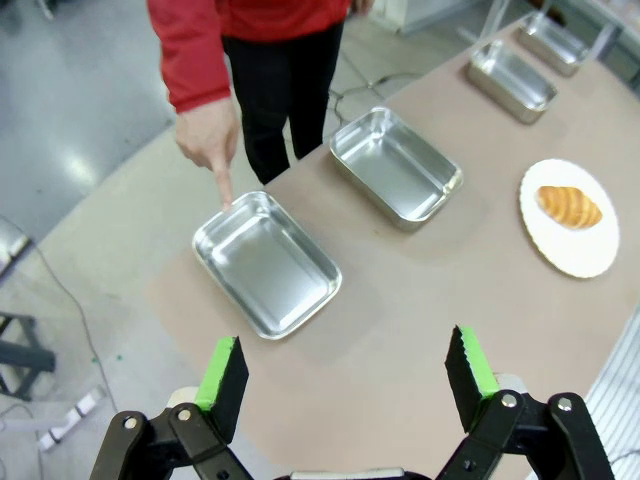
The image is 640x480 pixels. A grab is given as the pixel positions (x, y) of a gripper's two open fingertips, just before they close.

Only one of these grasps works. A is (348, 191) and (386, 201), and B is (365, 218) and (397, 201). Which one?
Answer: B

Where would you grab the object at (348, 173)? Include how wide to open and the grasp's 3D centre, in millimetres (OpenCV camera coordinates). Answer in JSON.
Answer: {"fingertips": [[356, 205], [373, 184]], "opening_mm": 45, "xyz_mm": [66, -74, 523]}

